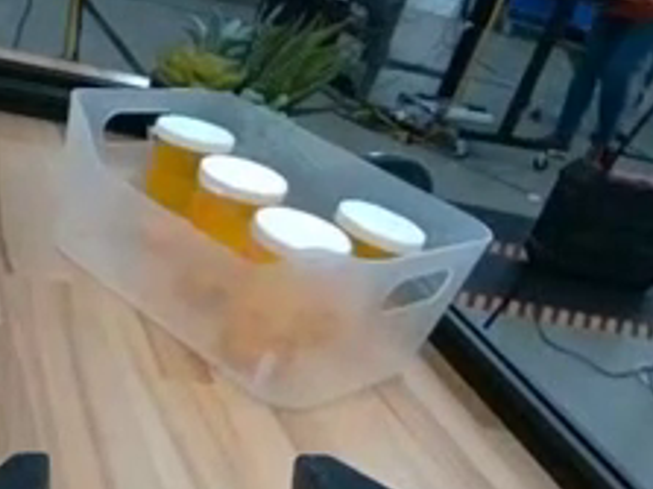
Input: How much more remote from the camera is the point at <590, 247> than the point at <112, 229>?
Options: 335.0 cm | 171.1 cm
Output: 335.0 cm
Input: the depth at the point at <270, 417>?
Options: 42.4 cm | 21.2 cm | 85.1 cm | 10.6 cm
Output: 42.4 cm
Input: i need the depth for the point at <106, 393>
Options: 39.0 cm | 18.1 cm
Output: 39.0 cm
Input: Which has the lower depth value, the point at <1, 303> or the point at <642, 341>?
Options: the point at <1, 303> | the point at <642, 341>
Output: the point at <1, 303>
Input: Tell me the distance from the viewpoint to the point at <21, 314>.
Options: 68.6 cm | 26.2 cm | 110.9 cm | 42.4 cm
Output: 42.4 cm
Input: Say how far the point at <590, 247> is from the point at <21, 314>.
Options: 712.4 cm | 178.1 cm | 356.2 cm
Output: 356.2 cm
